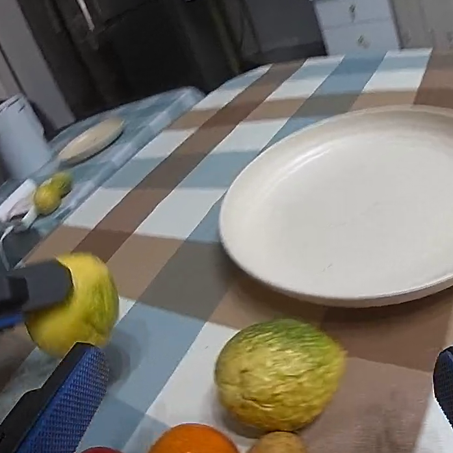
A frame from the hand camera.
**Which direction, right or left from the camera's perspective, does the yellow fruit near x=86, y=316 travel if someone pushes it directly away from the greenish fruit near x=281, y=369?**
left

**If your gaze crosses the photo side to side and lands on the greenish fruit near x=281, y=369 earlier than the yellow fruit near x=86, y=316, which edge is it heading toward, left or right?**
left

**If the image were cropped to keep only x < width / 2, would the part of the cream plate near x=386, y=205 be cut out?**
yes

